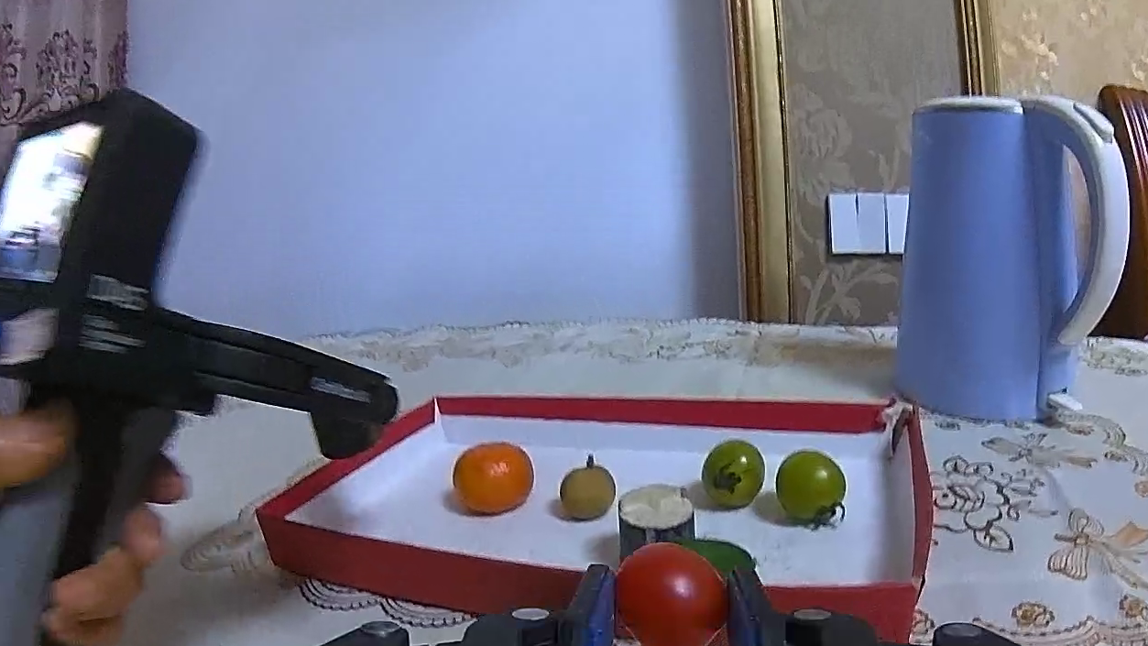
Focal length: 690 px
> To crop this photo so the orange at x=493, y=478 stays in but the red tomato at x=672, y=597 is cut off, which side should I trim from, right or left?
Right.
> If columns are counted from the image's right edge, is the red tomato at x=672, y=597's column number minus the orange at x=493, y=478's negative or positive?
Negative.
